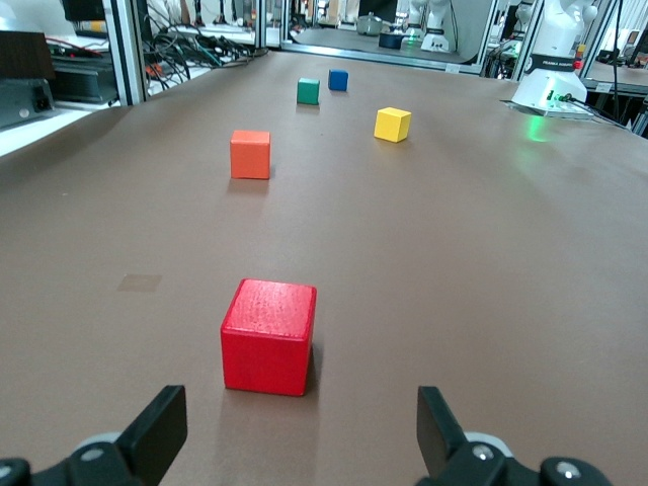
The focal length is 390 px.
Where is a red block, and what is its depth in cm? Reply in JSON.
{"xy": [266, 329], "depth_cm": 21.7}
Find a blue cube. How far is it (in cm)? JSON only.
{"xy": [338, 78], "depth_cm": 112.1}
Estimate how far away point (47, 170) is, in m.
0.475
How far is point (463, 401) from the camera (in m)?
0.247
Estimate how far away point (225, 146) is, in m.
0.618
